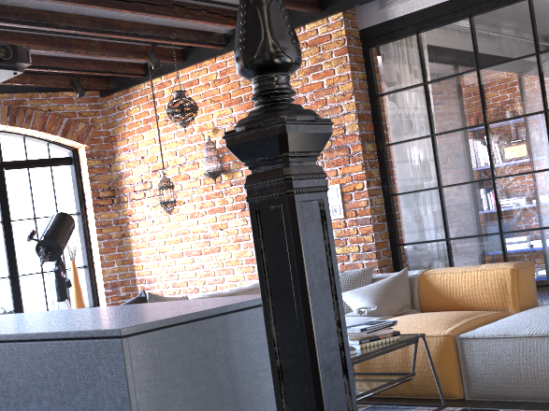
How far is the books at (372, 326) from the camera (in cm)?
415.2
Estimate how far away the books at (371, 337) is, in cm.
415.0
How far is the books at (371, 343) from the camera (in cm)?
414.9
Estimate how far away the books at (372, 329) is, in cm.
415.2
